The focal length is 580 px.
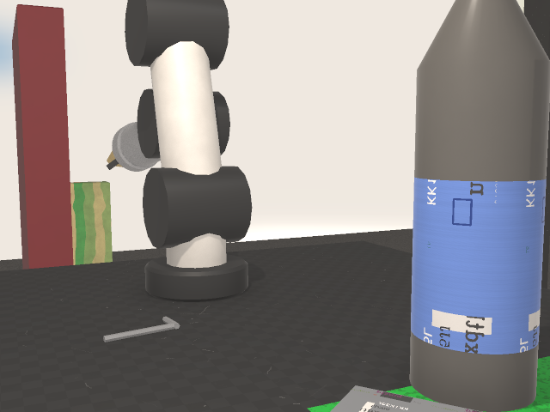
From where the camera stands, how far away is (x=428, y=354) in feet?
1.363

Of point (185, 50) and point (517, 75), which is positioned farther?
point (185, 50)

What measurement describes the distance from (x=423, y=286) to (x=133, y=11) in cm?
51.0

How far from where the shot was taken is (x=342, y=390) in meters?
0.429

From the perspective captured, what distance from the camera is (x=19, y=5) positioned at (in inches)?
65.26

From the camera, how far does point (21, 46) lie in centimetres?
167.1

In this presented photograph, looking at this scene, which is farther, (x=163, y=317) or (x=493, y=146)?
(x=163, y=317)

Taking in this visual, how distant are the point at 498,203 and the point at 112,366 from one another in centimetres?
32.0

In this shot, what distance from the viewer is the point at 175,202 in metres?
0.654

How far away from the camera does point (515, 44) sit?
37.8 cm

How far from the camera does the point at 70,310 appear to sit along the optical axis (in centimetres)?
63.3

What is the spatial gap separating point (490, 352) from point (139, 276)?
51.9cm

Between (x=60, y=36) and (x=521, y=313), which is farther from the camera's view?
(x=60, y=36)

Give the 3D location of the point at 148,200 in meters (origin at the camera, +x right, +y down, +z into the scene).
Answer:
(-0.155, -0.007, 0.711)

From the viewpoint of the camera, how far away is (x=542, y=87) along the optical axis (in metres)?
0.385

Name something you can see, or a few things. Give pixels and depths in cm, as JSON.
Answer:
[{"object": "hex key", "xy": [143, 331], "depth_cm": 55.1}]

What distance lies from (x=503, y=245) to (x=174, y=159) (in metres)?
0.413

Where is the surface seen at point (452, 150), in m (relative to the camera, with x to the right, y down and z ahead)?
(0.117, -0.036, 0.390)
